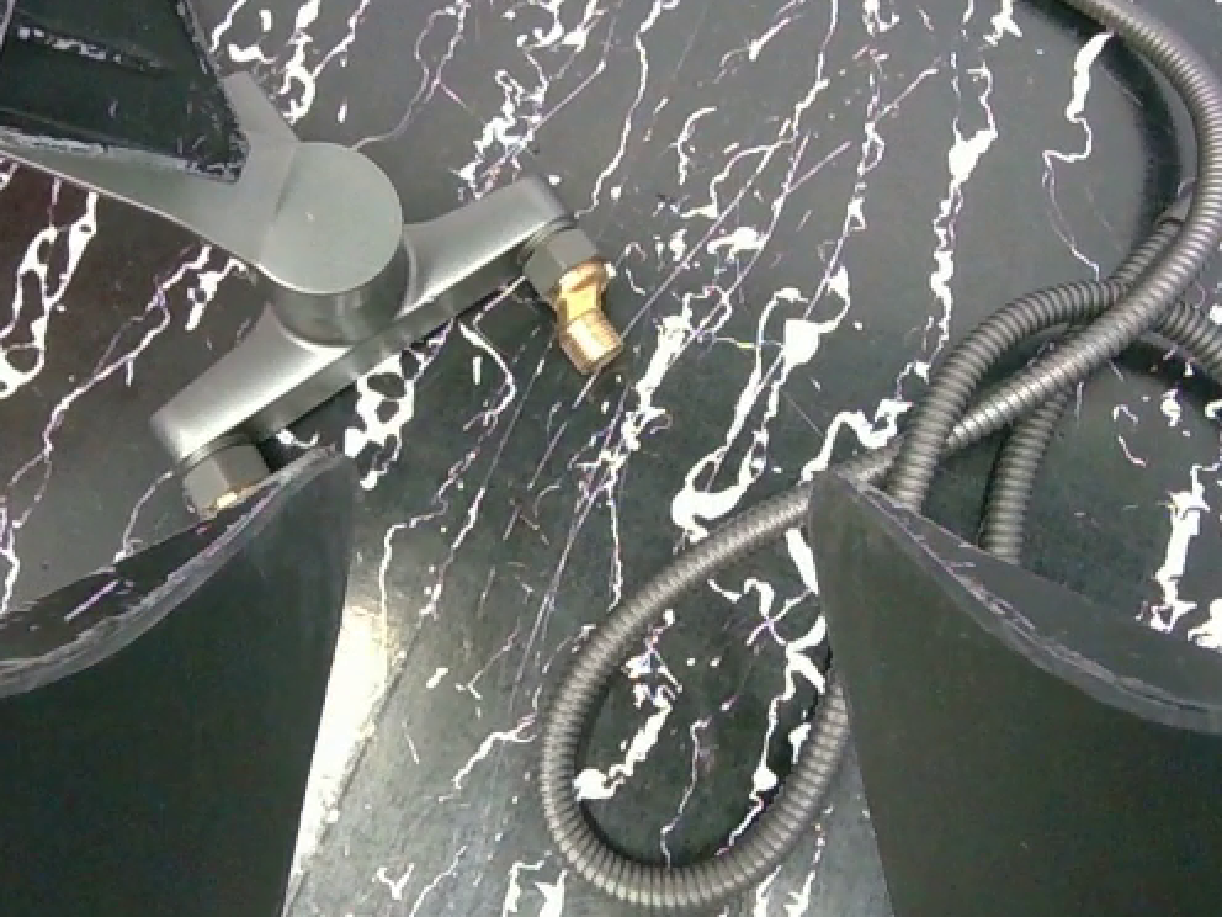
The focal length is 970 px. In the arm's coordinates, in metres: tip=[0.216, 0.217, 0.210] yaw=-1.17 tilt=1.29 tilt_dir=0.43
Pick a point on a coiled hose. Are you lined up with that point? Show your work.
Coiled hose: at (1218, 166)
Going straight down, the gripper lands at: (645, 660)
Offset right in the image ≈ 0.214 m
Offset up in the image ≈ 0.162 m
Image right, in the arm's axes = (cos(yaw), sin(yaw)) = (cos(-1.17), sin(-1.17)) = (0.390, -0.921)
Image up, in the arm's axes = (-sin(yaw), cos(yaw)) = (0.921, 0.390)
Move = offset right * image right + offset up * image up = 0.214 * (0.390, -0.921) + 0.162 * (0.921, 0.390) = (0.233, -0.134) m
New position = tip + move = (0.216, 0.217) + (0.233, -0.134) = (0.449, 0.083) m
Length of the move = sqrt(0.233^2 + (-0.134)^2) = 0.269 m
Lined up (within 0.02 m)? 0.269 >= 0.02, so no
